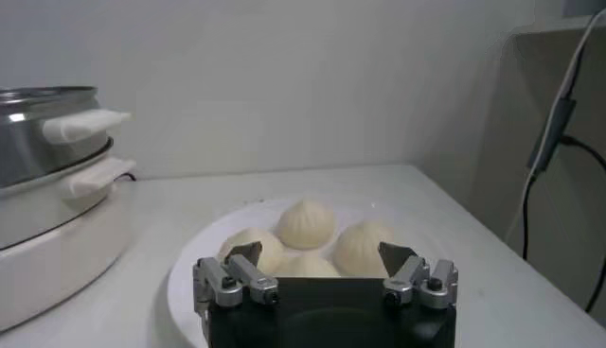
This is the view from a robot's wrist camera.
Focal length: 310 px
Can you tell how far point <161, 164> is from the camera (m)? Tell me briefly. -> Roughly 0.669 meters from the viewpoint.
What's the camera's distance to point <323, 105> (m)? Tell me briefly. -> Close to 0.642 meters.
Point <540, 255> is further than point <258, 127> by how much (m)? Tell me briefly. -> Roughly 0.169 meters.
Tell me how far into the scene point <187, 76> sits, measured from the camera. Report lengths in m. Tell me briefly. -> Roughly 0.606 meters.
